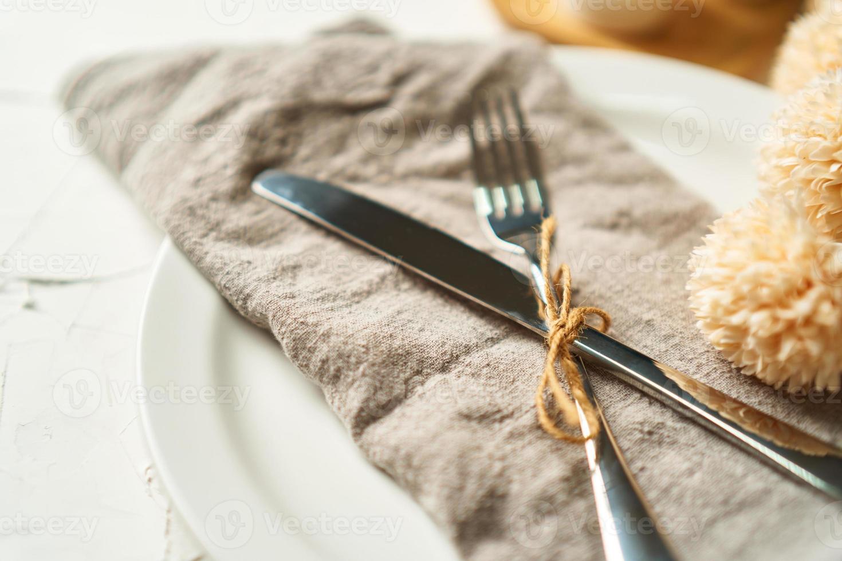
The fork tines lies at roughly 10 inches from the camera.
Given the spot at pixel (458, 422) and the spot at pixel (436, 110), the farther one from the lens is the spot at pixel (436, 110).
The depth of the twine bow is 7 inches.
